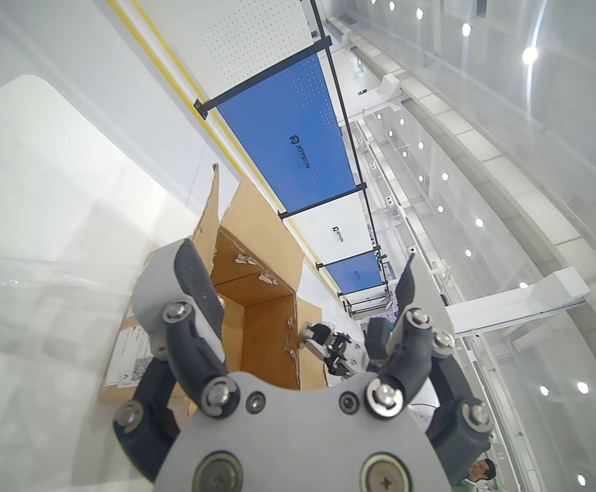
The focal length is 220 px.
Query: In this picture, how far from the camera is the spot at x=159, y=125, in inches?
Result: About 54.8 inches.
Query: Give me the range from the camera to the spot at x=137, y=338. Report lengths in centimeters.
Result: It's roughly 28.6 centimeters from the lens.
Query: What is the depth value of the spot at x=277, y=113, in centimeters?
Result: About 201.5 centimeters.
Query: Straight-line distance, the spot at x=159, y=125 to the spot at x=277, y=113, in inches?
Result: Straight line: 40.5 inches.
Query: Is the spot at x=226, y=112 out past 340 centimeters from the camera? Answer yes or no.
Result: No.
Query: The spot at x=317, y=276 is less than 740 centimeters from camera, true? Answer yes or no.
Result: Yes.
